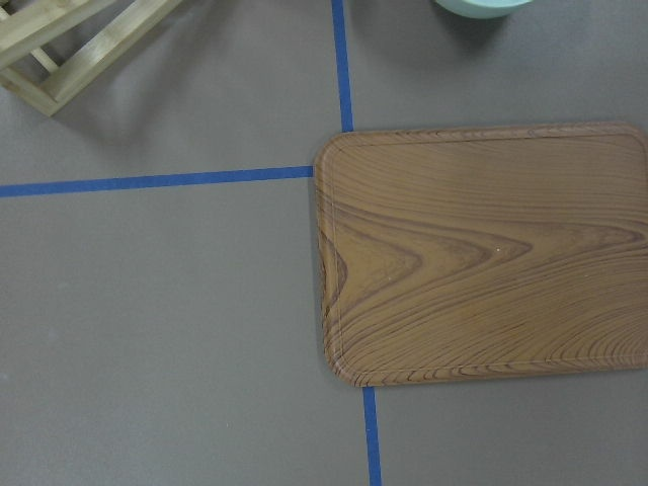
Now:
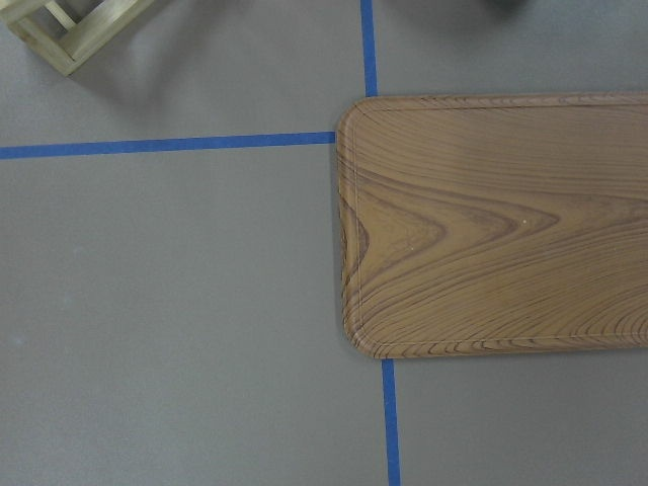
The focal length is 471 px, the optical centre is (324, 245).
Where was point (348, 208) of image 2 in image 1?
[327, 240]
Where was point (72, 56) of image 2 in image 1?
[54, 98]
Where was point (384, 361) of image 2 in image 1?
[365, 389]
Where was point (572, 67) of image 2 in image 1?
[541, 99]
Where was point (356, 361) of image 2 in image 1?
[338, 390]
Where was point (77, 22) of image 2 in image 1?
[60, 65]
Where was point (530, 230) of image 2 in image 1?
[503, 258]
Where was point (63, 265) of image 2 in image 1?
[48, 302]
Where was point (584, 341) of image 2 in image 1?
[559, 365]
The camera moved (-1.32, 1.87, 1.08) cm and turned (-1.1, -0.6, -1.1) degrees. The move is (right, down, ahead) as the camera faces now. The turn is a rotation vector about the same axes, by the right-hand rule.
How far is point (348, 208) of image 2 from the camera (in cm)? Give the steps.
In image 1: (327, 240)
Lens distortion: small
Without the rotation = (327, 240) rotated by (1.1, 0.6, 1.1) degrees = (332, 231)
Disparity in y = 231 - 208 = 23 px
Pixels from centre = 231 - 245 = -14 px
Depth = (focal length * move down - pixels from centre * move ahead) / disparity = (471 * 1.87 - (-14) * 1.08) / 23 = (880.77 - (-15.12)) / 23 = 895.89 / 23 = 39.0 cm
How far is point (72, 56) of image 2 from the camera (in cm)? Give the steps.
In image 1: (54, 98)
Lens distortion: small
Without the rotation = (54, 98) rotated by (1.1, 0.6, 1.1) degrees = (62, 84)
Disparity in y = 84 - 56 = 28 px
Pixels from centre = 84 - 245 = -161 px
Depth = (focal length * move down - pixels from centre * move ahead) / disparity = (471 * 1.87 - (-161) * 1.08) / 28 = (880.77 - (-173.88)) / 28 = 1054.65 / 28 = 37.7 cm
